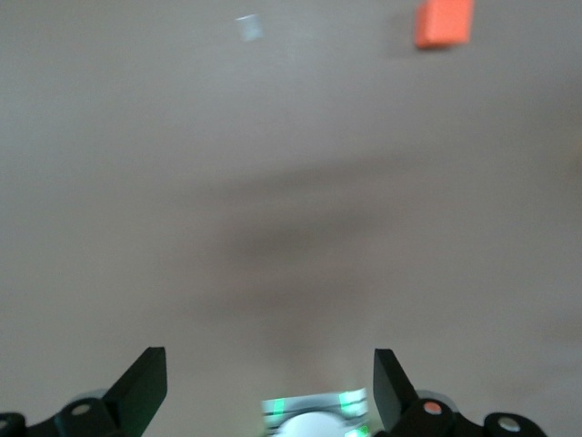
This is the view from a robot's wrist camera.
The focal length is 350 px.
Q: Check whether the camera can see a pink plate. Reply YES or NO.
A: NO
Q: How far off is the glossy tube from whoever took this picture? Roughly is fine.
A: I can't tell, because I don't see any glossy tube.
Q: Find an orange cube. Give the pixel, then the depth in mm.
A: (443, 24), 424 millimeters
